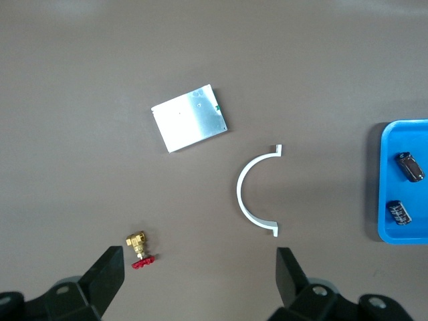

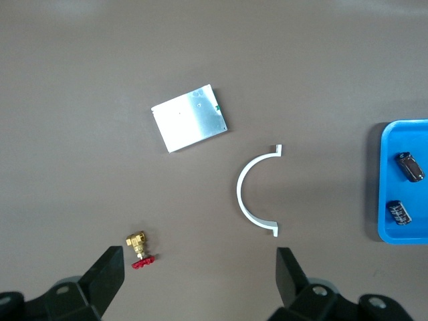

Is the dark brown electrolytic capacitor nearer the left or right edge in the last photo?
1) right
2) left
1
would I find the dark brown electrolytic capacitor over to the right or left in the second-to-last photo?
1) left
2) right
2
